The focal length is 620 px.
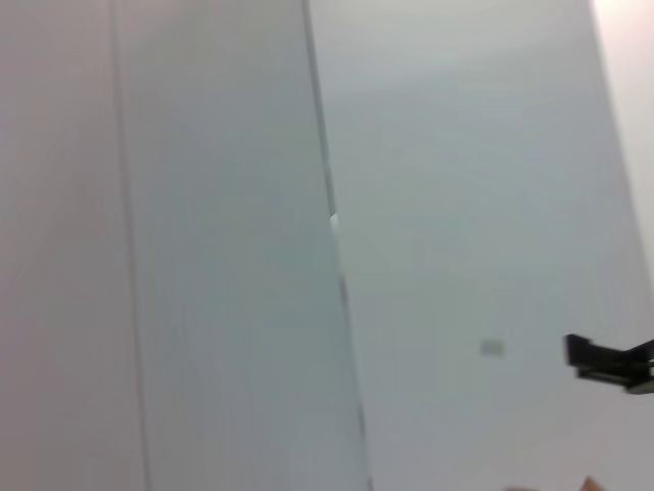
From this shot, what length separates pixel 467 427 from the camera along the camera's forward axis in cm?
85.8

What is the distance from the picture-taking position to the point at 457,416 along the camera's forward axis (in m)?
0.865

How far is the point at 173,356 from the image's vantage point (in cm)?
62.3

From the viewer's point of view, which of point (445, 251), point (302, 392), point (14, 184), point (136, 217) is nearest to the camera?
point (14, 184)

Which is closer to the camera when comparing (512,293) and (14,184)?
(14,184)

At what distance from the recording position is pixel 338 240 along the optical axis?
3.168ft

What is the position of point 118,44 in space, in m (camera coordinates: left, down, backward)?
(0.208, -0.210, -0.647)

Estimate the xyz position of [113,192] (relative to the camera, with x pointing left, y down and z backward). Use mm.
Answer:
(198, -53, -601)

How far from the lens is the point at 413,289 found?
2.986 feet

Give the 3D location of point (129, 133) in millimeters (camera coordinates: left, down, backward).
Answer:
(193, -117, -634)

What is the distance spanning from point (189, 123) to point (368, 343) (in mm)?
417

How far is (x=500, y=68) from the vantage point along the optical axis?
35.30 inches

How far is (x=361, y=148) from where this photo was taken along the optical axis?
0.970 m

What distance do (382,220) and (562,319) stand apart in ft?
0.940

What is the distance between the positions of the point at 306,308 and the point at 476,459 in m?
0.308

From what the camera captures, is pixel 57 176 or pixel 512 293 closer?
pixel 57 176

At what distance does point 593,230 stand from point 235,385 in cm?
50.2

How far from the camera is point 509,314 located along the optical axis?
85.4cm

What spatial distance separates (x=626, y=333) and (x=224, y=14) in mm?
661

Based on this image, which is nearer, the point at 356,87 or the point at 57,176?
the point at 57,176

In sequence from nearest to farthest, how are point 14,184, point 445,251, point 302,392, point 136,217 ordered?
point 14,184 → point 136,217 → point 302,392 → point 445,251

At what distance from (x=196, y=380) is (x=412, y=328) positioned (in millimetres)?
368

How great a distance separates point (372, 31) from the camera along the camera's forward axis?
98.7 cm
